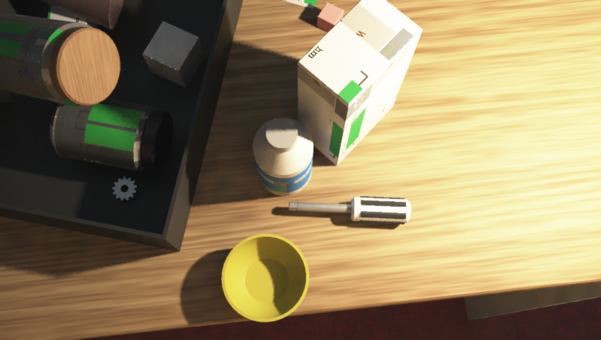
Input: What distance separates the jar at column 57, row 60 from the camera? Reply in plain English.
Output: Its depth is about 56 centimetres.
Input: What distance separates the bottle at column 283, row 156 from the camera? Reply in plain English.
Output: Its depth is about 59 centimetres.
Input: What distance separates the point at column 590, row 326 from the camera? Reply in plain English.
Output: Its depth is about 148 centimetres.
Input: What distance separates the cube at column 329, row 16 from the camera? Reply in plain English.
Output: Its depth is about 72 centimetres.
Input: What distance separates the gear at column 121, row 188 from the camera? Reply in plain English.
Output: Its depth is about 68 centimetres.
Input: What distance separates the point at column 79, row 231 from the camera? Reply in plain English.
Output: Its depth is about 67 centimetres.
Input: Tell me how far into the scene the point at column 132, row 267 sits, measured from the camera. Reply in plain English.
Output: Looks like 66 centimetres.
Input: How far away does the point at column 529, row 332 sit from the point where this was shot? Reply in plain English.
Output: 148 centimetres, roughly.
